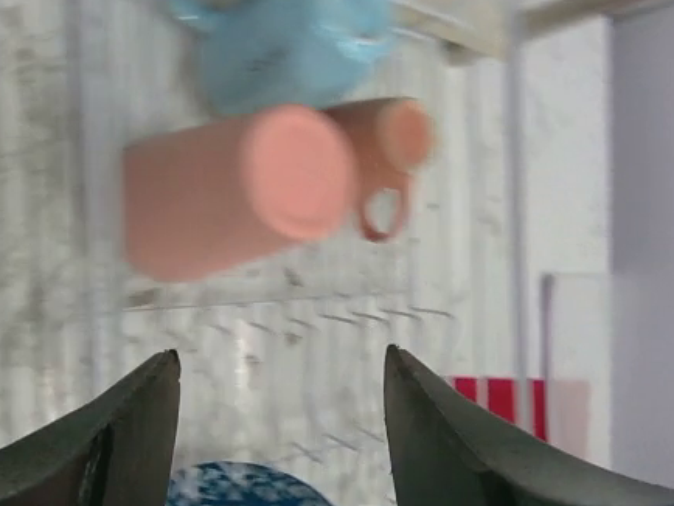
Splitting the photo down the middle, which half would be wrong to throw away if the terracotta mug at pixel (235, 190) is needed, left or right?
Left.

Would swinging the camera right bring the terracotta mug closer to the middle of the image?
No.

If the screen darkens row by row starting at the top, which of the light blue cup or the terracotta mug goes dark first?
The light blue cup.

